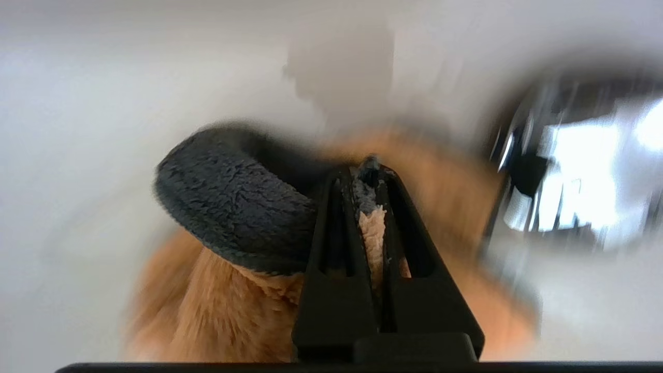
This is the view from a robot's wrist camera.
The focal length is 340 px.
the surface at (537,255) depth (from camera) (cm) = 14.7
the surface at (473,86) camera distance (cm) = 12.9
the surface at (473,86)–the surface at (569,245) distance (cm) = 8.2
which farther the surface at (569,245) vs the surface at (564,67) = surface at (569,245)
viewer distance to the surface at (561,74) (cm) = 12.4
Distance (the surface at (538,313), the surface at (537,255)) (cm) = 3.1
